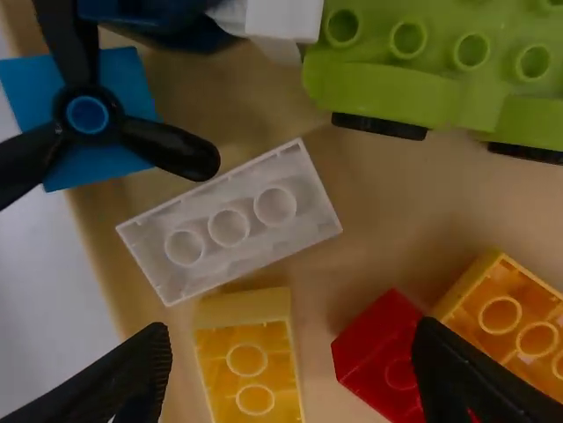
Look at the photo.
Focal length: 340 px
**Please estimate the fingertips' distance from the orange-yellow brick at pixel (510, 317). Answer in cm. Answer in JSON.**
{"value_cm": 7.5}

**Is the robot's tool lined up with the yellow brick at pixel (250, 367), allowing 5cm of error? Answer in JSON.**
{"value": true}

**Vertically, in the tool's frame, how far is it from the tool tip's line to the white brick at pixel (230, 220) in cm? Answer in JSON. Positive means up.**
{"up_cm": 2.0}

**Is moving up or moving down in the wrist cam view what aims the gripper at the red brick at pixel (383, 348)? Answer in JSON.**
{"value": "down"}

